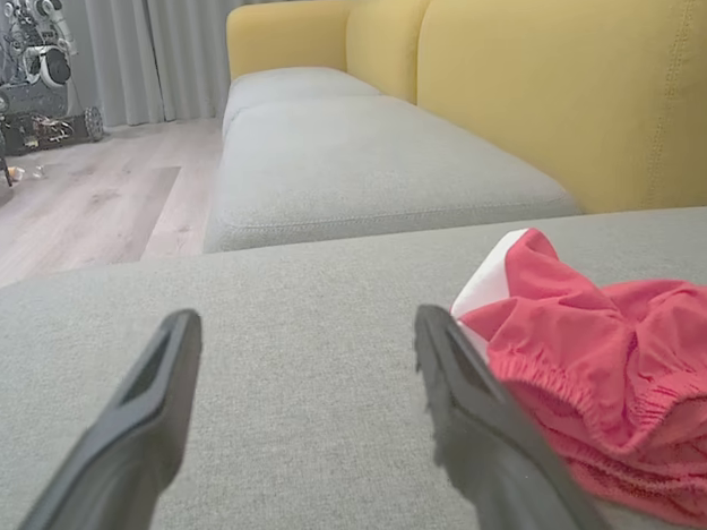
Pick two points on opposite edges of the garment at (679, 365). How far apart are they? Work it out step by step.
Physical size: about 11.6 cm
Endpoints: (640, 510), (701, 285)
Size in pixels = sqrt((701 - 640)^2 + (510 - 285)^2) = 233 px
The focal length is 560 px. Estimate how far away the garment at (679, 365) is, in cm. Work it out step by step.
Distance from the camera = focal length * physical size / size in pixels = 560 * 11.6 / 233 = 27.9 cm
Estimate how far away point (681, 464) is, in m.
0.254
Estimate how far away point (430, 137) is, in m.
1.092
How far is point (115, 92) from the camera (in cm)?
369.2
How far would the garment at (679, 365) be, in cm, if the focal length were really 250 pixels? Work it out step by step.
Distance from the camera = focal length * physical size / size in pixels = 250 * 11.6 / 233 = 12.4 cm
